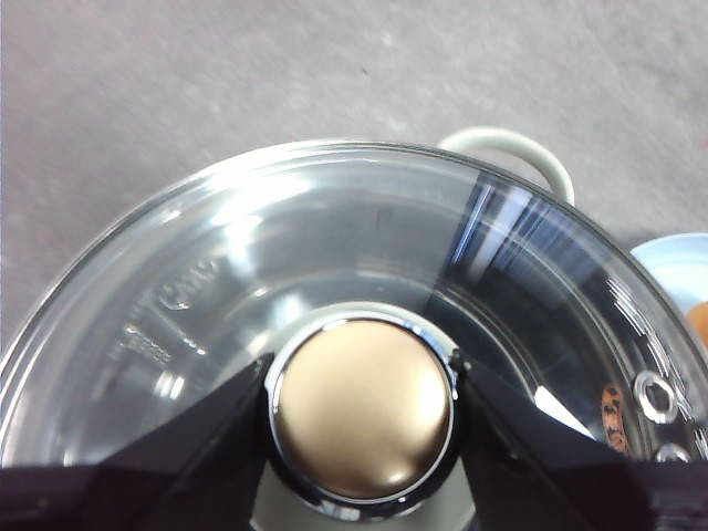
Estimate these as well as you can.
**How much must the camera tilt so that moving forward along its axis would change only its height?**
About 24°.

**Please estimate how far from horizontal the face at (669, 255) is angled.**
About 39°.

